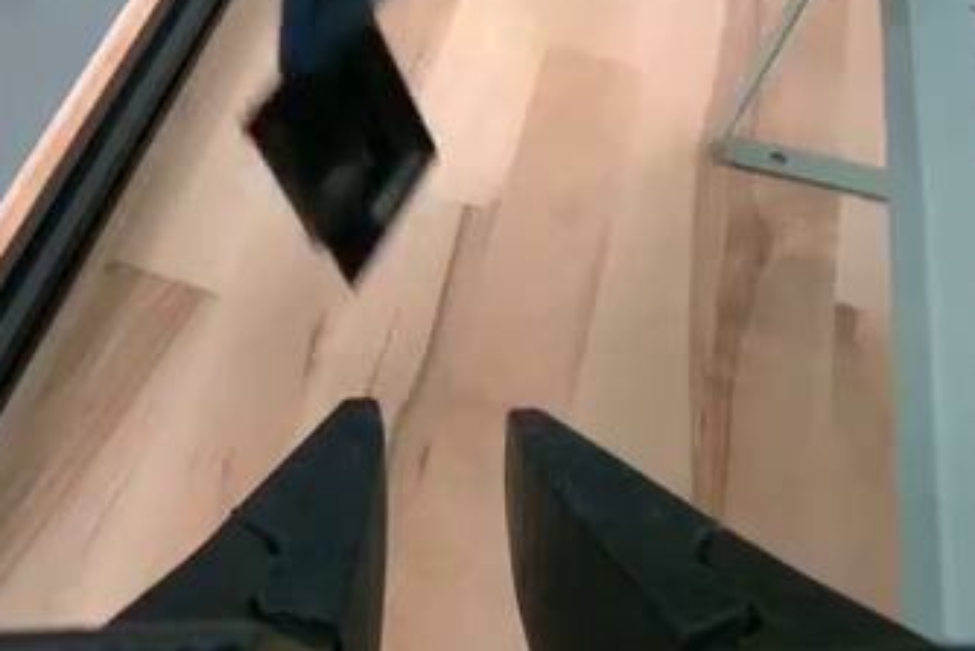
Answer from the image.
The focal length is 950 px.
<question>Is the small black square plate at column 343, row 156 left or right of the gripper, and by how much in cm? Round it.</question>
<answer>I'd say 2 cm left.</answer>
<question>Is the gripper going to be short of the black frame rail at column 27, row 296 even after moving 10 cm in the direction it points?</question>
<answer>Yes</answer>
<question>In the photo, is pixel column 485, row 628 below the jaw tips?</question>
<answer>Yes.</answer>
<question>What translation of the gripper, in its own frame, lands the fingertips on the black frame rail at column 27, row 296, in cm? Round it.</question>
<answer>The gripper should go 13 cm left, 6 cm down and 20 cm forward.</answer>
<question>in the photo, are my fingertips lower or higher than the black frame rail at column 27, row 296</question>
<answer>In the photo, the fingertips appear lower than the black frame rail at column 27, row 296.</answer>
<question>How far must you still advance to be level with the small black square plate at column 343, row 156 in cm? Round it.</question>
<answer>Estimated 16 cm.</answer>
